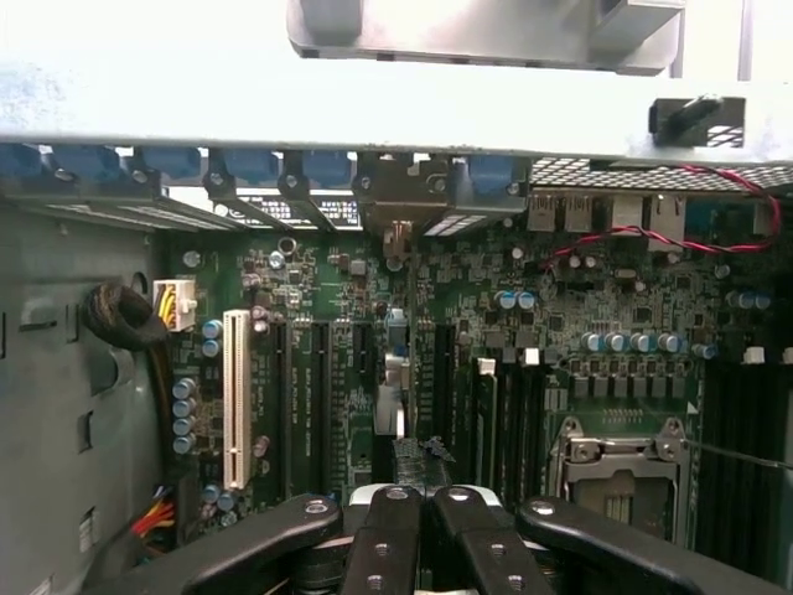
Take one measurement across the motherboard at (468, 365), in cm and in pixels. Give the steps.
Actual size: about 27.2 cm
Edges: (173, 359), (702, 371)
Size in pixels = sqrt((702 - 173)^2 + (371 - 359)^2) = 529 px
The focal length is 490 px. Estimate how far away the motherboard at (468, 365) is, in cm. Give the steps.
Depth = focal length * actual size / size in pixels = 490 * 27.2 / 529 = 25.2 cm
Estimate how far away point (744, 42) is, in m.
0.266
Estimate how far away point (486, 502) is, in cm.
10.7
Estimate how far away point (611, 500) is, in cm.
25.4
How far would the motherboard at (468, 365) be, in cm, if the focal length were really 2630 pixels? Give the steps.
Depth = focal length * actual size / size in pixels = 2630 * 27.2 / 529 = 135.2 cm
